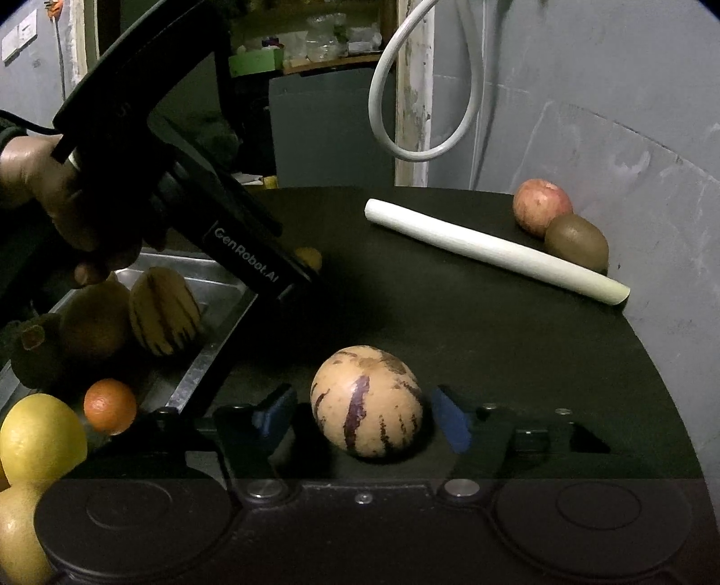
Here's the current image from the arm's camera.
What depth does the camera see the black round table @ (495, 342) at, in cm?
20.6 centimetres
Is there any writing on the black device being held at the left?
Yes, there is.
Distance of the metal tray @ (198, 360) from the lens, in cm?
17.7 centimetres
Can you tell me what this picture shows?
A gripper's view of a dark table with assorted fruit, a metal tray and a white tube on it, while a hand holds another black device at the left.
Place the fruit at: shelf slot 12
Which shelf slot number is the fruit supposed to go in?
The fruit should go in shelf slot 12.
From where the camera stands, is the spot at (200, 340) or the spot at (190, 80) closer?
the spot at (200, 340)
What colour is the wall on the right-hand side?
Grey.
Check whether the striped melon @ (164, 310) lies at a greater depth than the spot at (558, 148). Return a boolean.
false
